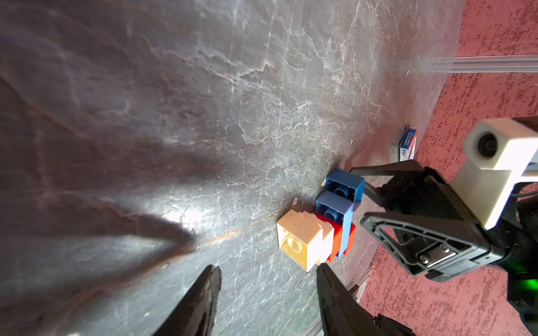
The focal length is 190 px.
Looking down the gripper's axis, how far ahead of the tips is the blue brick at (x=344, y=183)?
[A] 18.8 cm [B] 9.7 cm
B
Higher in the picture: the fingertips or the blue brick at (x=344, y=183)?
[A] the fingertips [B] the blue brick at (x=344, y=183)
B
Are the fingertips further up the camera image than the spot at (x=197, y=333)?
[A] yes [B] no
A
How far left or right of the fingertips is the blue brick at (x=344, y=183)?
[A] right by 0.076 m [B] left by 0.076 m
A
